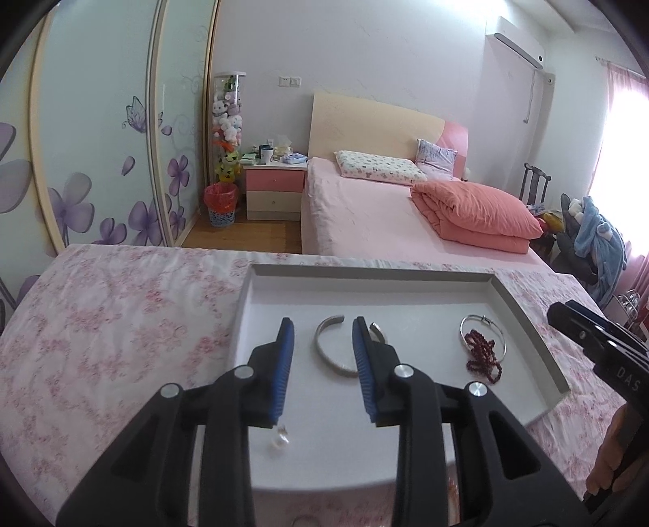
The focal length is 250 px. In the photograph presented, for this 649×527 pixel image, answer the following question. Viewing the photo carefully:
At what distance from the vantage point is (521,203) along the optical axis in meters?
1.10

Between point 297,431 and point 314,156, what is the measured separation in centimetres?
202.2

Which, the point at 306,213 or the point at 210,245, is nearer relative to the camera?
the point at 306,213

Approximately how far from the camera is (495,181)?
2.23 meters

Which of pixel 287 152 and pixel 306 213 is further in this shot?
pixel 287 152

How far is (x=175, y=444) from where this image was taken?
4.6cm

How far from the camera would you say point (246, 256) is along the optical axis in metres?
0.32

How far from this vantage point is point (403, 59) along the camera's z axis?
1.49 meters

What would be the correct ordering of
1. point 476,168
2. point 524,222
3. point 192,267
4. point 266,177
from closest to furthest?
1. point 192,267
2. point 524,222
3. point 266,177
4. point 476,168

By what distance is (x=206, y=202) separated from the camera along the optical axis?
166.2 centimetres

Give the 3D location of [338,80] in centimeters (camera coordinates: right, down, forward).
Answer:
(11.6, -148.5, 160.4)

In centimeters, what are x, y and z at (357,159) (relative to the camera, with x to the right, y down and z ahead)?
(24.8, -75.5, 168.0)

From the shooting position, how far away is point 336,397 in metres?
0.18

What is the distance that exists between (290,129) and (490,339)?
2043mm

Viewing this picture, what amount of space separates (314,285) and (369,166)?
5.116 feet

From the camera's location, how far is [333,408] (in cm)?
17.1

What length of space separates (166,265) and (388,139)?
2047 millimetres

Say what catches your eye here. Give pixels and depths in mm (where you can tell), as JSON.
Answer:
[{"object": "thin silver bangle", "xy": [487, 322]}, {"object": "dark red bead strand", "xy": [483, 359]}, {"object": "small pale earring", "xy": [281, 438], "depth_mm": 146}, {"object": "floral cloth", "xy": [114, 324], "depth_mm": 191}, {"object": "silver cuff bracelet", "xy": [331, 357]}, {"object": "nightstand", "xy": [274, 191], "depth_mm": 1776}]
